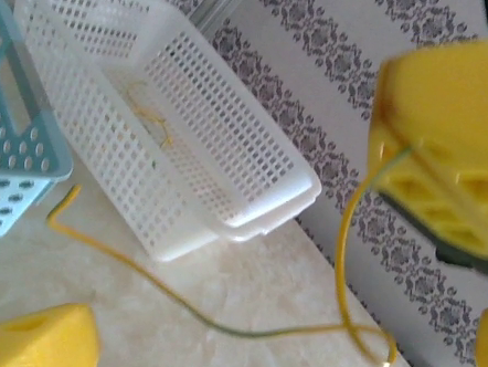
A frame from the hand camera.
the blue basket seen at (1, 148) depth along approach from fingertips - 23 centimetres.
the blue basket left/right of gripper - Left.
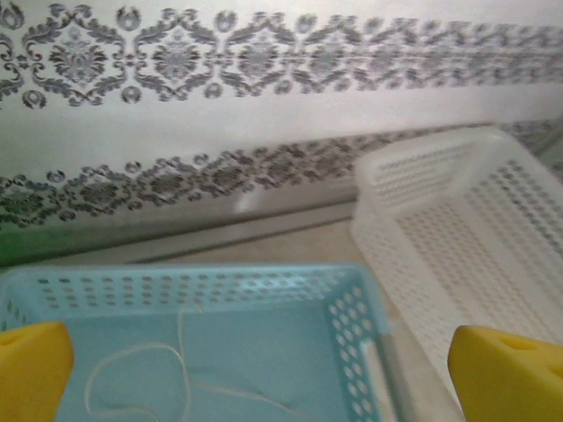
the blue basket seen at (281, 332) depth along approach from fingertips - 21 centimetres.
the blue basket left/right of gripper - Right.
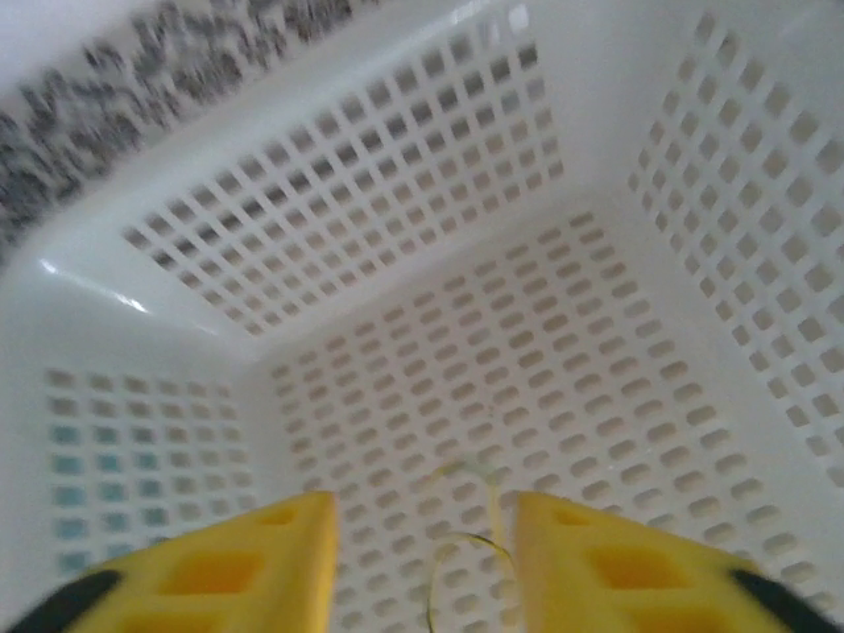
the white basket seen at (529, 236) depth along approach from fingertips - 16 centimetres.
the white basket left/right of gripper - Right.
